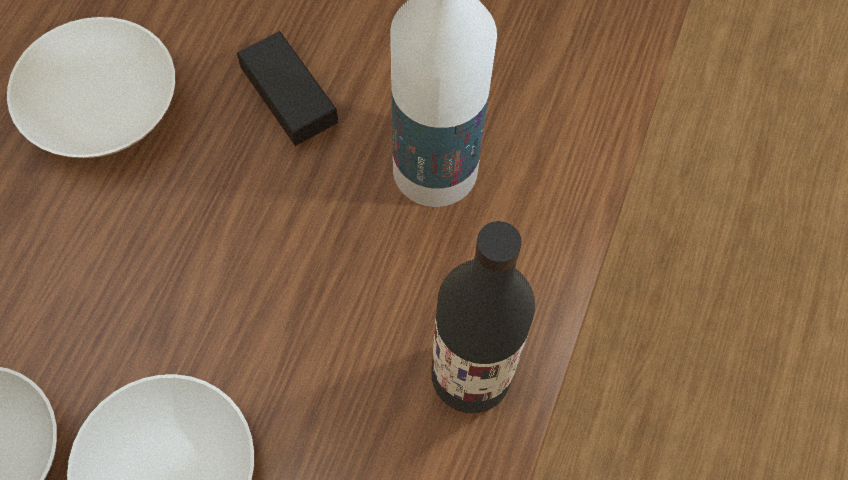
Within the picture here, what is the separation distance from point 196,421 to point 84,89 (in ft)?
1.281

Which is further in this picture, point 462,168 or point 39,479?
point 462,168

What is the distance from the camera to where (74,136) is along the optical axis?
1039 millimetres

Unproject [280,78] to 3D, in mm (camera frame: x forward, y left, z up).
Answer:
(1044, 150, 168)

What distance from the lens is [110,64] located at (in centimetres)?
107.4

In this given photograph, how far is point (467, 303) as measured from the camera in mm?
737

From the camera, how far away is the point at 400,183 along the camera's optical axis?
3.317 feet

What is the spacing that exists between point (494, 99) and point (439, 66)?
0.280 m

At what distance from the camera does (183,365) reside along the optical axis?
0.943 meters

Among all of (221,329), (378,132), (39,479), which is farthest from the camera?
(378,132)

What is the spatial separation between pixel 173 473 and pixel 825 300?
1.363m

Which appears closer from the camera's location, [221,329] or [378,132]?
[221,329]

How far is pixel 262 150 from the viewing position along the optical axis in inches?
41.00

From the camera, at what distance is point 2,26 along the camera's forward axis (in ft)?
3.609

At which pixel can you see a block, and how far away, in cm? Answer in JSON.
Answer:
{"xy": [287, 88], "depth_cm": 103.9}

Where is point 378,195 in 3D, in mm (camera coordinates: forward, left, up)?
(1022, 46, 45)

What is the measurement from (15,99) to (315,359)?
0.411 metres

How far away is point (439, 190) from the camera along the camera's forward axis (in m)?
0.985
